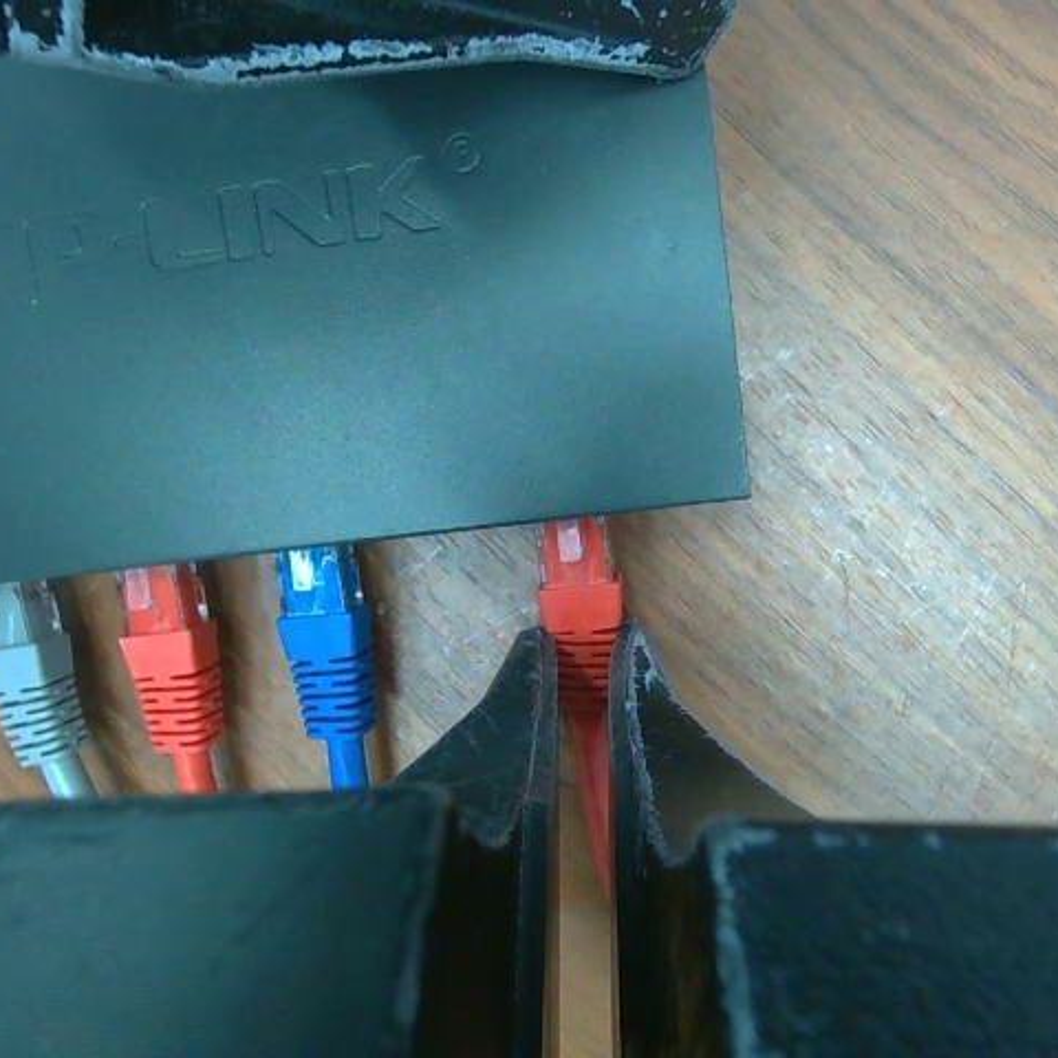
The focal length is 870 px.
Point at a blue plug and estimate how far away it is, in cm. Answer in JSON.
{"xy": [327, 629], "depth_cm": 14.4}
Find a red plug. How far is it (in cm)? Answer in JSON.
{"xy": [170, 638], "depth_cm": 14.7}
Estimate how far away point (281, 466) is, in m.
0.126
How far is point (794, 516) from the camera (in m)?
0.150
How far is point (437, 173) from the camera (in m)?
0.119
